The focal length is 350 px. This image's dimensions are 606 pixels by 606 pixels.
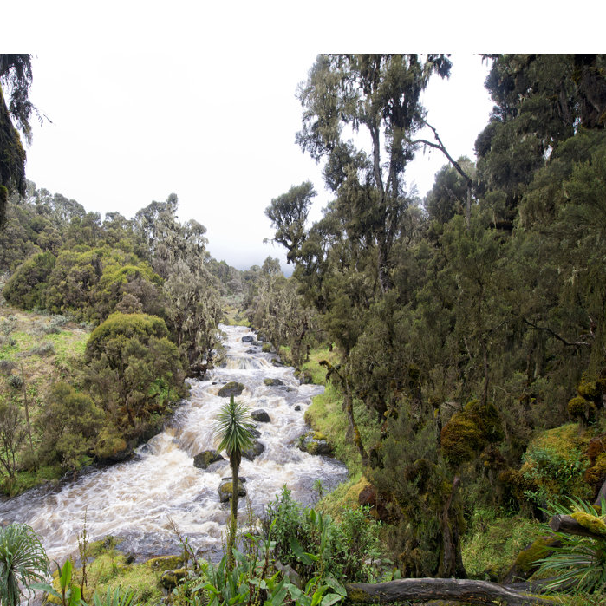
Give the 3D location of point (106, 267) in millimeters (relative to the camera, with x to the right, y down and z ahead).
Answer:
(-9107, -1576, 15089)

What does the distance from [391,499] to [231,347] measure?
1681 cm

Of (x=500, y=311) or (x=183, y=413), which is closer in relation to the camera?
(x=500, y=311)

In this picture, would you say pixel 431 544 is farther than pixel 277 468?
No

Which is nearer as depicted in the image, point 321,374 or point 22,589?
point 22,589

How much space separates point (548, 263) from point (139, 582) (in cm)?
935

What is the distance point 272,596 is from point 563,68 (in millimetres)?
8047

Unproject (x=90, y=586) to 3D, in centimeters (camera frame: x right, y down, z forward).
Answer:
(-354, 474, 452)

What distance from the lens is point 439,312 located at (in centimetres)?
782

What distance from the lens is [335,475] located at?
8.30 metres

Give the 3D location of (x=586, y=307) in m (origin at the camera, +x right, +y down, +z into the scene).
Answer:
(4.86, 0.23, 7.14)

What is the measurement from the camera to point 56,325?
11414 millimetres

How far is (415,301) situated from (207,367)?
986 cm

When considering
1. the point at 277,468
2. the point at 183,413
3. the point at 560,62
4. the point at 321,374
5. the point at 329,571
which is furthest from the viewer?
the point at 321,374

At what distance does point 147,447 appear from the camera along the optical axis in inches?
354

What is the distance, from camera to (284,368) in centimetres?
1706

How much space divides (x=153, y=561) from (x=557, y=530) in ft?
19.6

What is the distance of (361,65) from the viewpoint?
12156 mm

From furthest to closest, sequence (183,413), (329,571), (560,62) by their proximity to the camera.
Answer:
1. (183,413)
2. (560,62)
3. (329,571)

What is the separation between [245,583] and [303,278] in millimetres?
13089

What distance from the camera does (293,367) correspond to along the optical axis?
17.4 m

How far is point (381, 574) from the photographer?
3.44 metres

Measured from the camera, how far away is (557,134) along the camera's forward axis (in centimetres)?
1337
